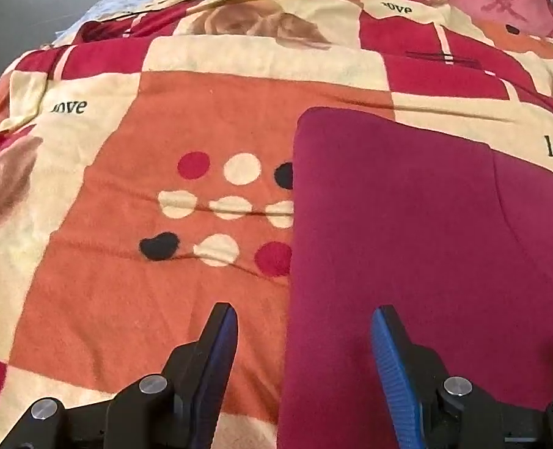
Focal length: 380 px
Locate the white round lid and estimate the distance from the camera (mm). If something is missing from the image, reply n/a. n/a
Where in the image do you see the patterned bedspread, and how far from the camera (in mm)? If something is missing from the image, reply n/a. (112,206), 273mm
